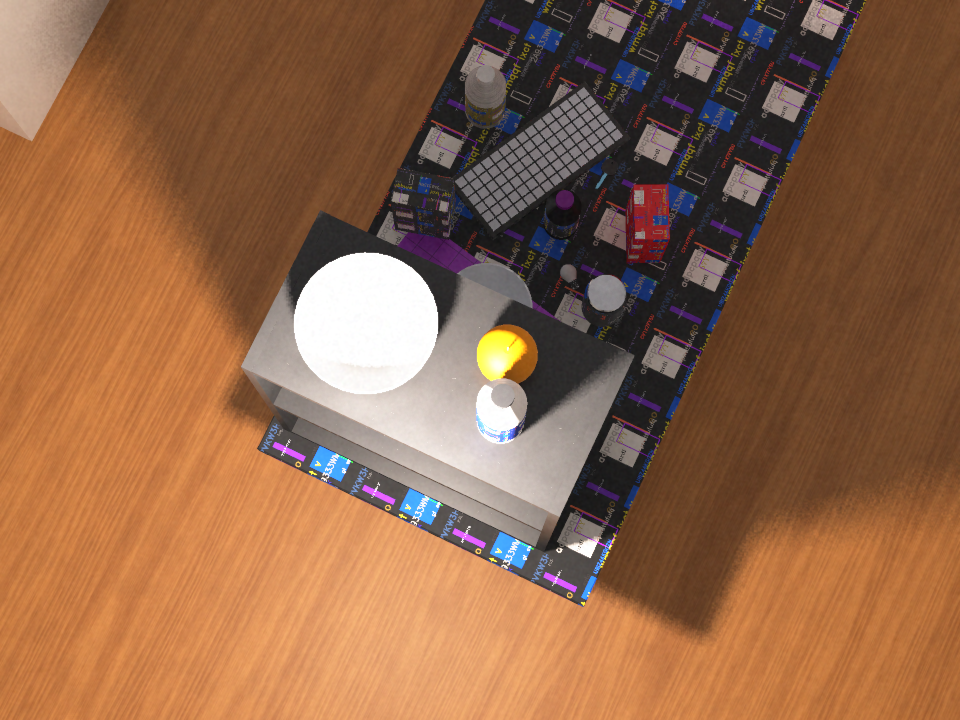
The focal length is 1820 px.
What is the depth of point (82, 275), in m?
3.92
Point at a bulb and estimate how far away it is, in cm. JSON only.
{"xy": [569, 275], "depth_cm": 309.3}
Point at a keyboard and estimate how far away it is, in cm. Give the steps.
Location: (539, 160)
Endpoints: (469, 210), (607, 109)
Span in pixels = sqrt((607 - 469)^2 + (210 - 109)^2) = 171 px
Actual span ≈ 30.0 cm
Depth = focal length * actual span / span in pixels = 1820 * 30.0 / 171 = 319.3 cm
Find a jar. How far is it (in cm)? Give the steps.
Location: (604, 300)
Endpoints: (585, 293), (623, 307)
Span in pixels = sqrt((623 - 585)^2 + (307 - 293)^2) = 40 px
Actual span ≈ 6.8 cm
Depth = focal length * actual span / span in pixels = 1820 * 6.8 / 40 = 309.4 cm
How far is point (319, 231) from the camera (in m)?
2.54
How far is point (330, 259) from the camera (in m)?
2.53
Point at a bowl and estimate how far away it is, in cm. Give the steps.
Location: (366, 323)
Endpoints: (294, 323), (437, 323)
Span in pixels = 437 - 294 = 143 px
Actual span ≈ 19.4 cm
Depth = focal length * actual span / span in pixels = 1820 * 19.4 / 143 = 246.9 cm
